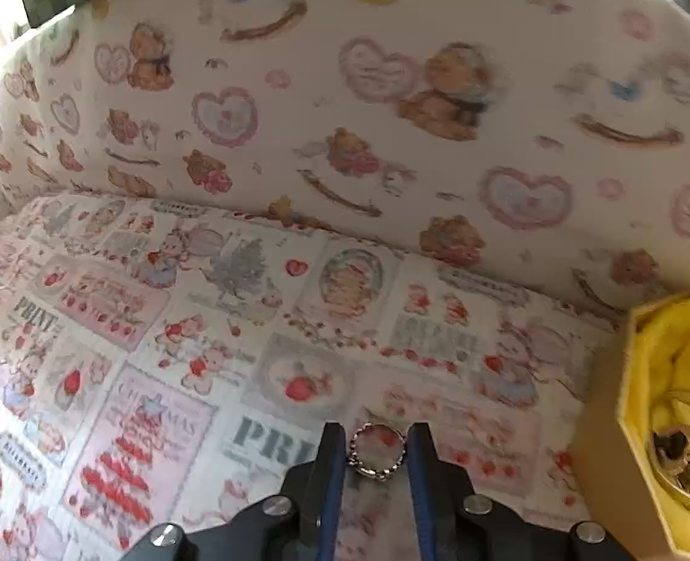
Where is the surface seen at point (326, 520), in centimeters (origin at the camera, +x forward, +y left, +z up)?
(7.2, 0.5, -5.4)

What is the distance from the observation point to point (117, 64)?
13.7 cm

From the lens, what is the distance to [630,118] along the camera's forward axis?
0.09 meters

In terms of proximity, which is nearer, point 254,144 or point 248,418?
point 248,418

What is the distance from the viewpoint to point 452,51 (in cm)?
10.0

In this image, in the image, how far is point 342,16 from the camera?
102mm

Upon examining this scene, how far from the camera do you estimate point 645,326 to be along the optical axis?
0.11 meters

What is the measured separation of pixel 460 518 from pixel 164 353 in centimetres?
13.5

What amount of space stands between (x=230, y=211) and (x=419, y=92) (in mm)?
125

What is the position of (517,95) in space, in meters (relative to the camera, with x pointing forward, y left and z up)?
(0.102, -0.054, 0.063)

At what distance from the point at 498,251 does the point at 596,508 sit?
0.12m

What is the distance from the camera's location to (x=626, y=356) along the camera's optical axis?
102 mm

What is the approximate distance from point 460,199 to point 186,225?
0.469ft

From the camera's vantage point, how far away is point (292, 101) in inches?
5.38

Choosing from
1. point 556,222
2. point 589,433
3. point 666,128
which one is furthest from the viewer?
point 556,222

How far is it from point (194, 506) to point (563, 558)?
0.393 feet

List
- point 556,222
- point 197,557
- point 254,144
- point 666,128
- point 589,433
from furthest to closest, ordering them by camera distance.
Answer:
point 254,144, point 556,222, point 589,433, point 666,128, point 197,557

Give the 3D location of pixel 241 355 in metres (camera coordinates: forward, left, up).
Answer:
(0.148, 0.043, -0.030)

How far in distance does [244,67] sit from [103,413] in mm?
154

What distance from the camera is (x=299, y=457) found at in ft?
0.40

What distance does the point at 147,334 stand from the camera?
15.5 centimetres

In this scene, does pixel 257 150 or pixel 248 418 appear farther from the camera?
pixel 257 150
